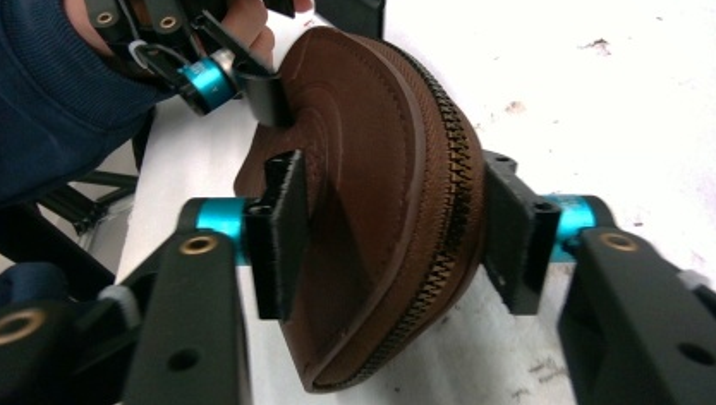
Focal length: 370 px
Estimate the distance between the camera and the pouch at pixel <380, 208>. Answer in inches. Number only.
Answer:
3.5
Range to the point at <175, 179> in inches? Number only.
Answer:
9.0
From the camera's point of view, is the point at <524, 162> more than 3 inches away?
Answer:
Yes
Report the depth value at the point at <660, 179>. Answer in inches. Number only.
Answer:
4.7
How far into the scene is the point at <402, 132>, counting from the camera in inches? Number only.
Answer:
3.4
